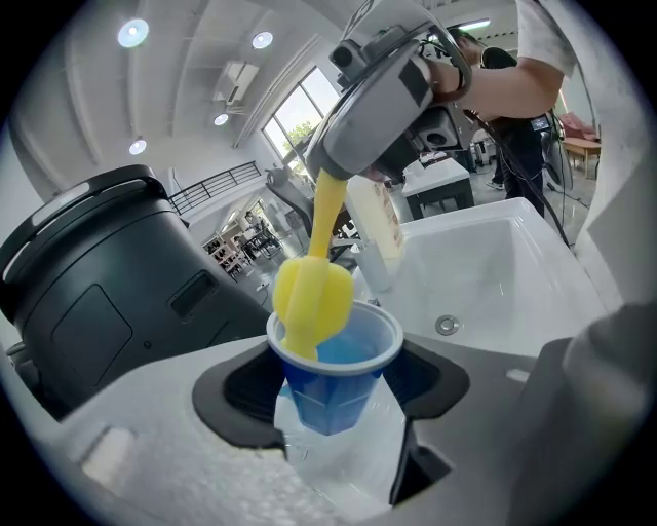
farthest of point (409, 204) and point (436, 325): Point (409, 204).
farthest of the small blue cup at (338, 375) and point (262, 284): Point (262, 284).
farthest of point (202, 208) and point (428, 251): Point (202, 208).
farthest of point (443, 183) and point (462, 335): Point (443, 183).
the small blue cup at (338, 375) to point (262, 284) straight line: 289 centimetres.
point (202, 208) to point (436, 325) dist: 601 centimetres.
